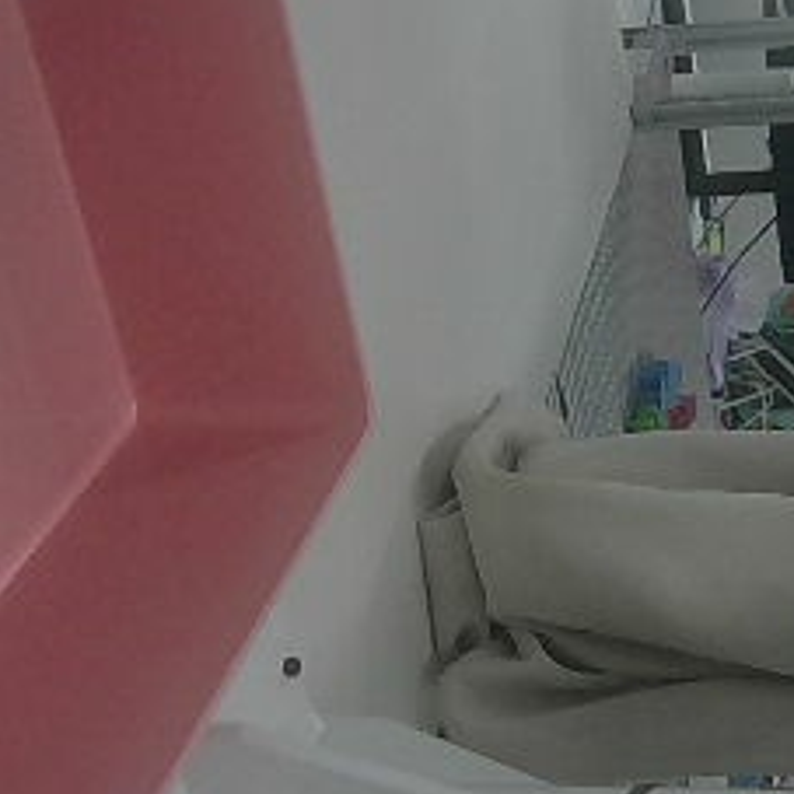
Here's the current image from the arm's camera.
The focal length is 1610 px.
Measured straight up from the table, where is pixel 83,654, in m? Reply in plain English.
Measured up from the table, pixel 83,654 is at 0.048 metres.

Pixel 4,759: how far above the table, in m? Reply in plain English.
Measured up from the table, pixel 4,759 is at 0.045 metres.

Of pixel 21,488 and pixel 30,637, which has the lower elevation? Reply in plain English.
Of pixel 21,488 and pixel 30,637, pixel 21,488 is lower.

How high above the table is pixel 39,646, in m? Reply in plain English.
Pixel 39,646 is 0.030 metres above the table.

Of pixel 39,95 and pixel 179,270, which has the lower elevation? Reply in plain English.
The one that's lower is pixel 39,95.

